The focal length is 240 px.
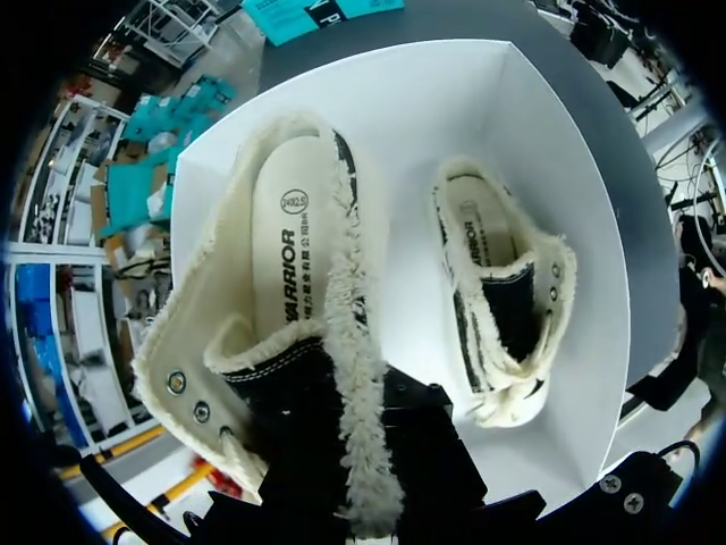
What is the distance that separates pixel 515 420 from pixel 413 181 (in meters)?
0.256

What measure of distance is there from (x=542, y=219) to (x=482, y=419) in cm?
19.4

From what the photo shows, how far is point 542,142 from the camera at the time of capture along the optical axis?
12.5cm

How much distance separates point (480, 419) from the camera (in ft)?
0.611

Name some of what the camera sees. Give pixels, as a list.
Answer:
- printed insole [285,257]

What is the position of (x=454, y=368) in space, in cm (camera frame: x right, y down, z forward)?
(8.7, 9.2, 22.6)

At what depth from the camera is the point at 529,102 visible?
0.115 m

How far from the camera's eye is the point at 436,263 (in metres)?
0.233

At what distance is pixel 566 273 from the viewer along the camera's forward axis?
0.386 feet

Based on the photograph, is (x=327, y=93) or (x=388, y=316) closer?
(x=327, y=93)

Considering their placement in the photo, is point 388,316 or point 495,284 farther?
point 388,316

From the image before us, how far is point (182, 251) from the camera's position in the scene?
0.144 meters

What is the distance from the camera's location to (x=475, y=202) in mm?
201

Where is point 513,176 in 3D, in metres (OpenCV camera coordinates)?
(0.147, -0.106, 0.198)

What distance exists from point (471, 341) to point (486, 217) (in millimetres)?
113

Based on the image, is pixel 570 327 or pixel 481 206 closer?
pixel 570 327

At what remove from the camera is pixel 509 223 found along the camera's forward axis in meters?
0.184

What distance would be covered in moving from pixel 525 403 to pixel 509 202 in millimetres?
174
